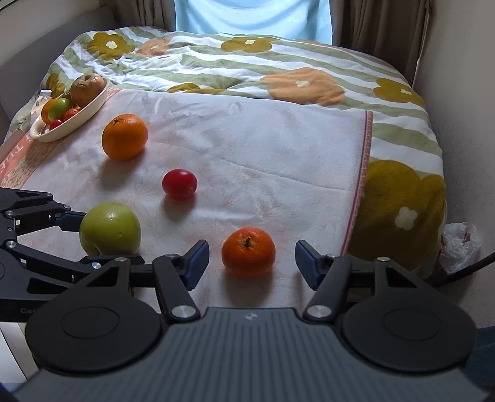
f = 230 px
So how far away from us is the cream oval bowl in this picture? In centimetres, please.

29.3

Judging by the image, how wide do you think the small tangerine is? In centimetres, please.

4.0

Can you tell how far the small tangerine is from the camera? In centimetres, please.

15.5

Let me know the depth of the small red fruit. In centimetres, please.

20.4

